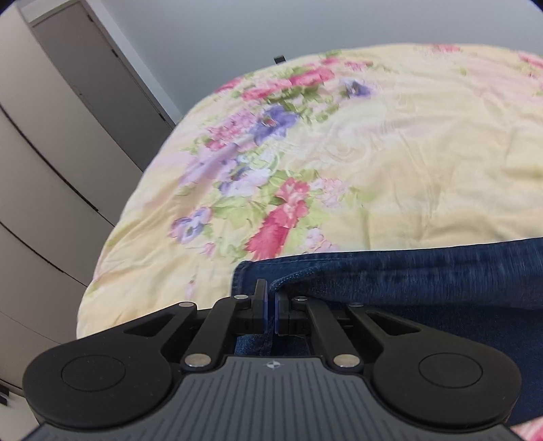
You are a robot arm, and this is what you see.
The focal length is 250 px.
yellow floral cover pixel: 390,152
